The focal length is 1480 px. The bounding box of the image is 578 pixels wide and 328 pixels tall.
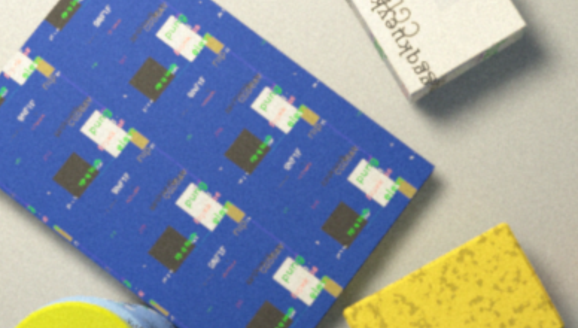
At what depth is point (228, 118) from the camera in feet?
2.476

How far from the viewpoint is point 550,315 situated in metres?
0.713

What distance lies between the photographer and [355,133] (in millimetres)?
750

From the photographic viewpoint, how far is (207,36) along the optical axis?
2.495 ft

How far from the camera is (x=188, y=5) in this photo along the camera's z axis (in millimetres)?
763

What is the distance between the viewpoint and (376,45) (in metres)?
0.756

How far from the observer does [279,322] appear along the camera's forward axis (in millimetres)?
740

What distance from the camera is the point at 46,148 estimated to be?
0.758m

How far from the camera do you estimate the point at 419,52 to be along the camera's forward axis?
28.95 inches
